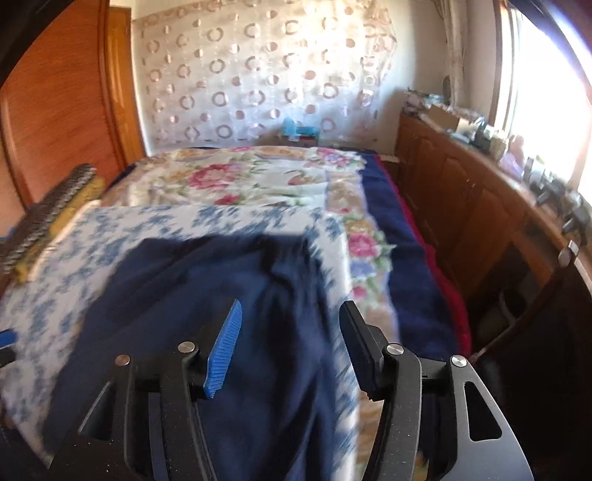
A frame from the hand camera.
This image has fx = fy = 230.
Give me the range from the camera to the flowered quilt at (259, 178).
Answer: 1.01 m.
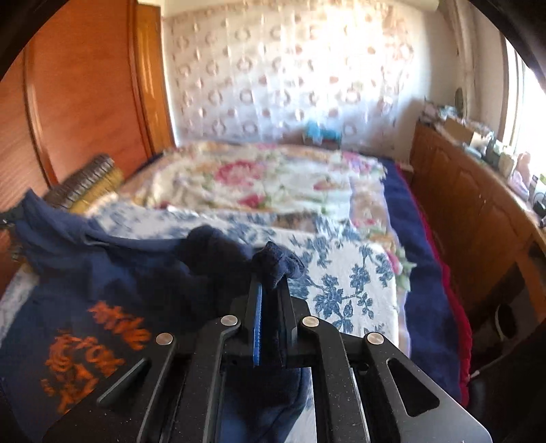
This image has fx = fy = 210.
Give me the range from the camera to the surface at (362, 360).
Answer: 0.06 m.
